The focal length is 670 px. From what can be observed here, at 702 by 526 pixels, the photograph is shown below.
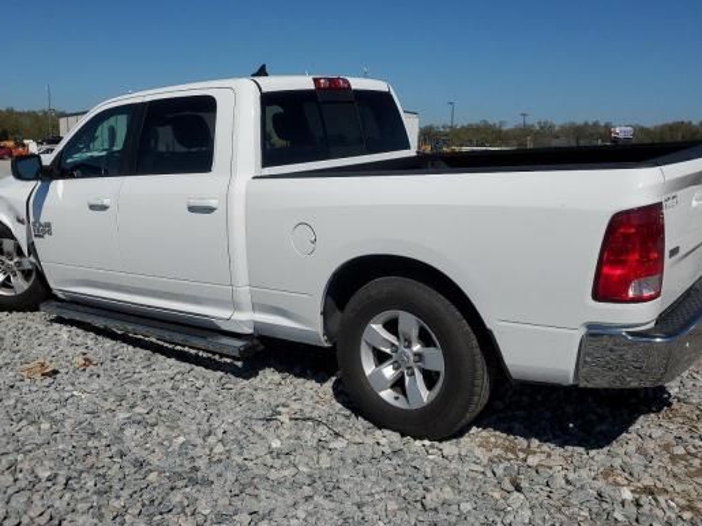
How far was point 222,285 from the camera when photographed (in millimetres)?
4185

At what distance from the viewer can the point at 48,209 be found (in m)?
5.23

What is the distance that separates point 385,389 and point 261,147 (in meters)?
1.64

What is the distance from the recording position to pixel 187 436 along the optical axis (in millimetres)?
3677

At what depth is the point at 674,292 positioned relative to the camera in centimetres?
314

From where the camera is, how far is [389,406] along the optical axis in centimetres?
363

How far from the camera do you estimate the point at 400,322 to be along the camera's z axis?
11.6ft

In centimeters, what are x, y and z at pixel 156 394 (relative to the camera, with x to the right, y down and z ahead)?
(-123, 83, 424)

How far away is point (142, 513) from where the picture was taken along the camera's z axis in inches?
116

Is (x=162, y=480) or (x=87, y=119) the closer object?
(x=162, y=480)

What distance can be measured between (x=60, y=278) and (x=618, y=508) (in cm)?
433

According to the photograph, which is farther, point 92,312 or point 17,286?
point 17,286

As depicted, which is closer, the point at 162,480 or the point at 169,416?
the point at 162,480

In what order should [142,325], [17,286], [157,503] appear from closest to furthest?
[157,503] → [142,325] → [17,286]

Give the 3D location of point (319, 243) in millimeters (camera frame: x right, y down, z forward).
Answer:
(-173, -109, 3702)

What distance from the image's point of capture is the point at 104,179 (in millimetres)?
4807

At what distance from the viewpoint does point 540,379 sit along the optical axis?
124 inches

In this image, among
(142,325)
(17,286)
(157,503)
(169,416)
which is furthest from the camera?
(17,286)

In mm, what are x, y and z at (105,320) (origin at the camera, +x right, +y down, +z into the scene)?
(-1795, 423, 4891)

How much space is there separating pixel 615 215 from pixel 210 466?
2.23 meters

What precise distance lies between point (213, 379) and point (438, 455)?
1.73 meters

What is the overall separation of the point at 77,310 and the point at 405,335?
2.92m

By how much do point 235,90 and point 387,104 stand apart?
4.86ft
